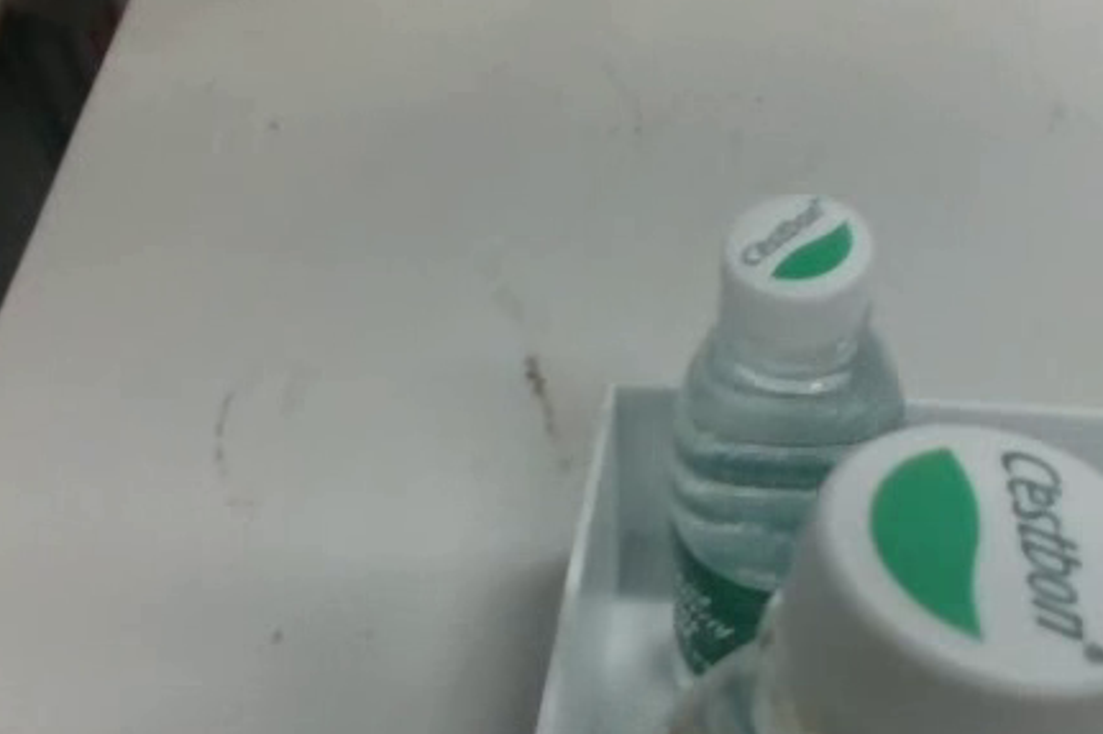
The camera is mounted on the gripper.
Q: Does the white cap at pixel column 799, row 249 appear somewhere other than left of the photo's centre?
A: yes
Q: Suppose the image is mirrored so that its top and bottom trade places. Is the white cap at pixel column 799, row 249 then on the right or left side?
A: right
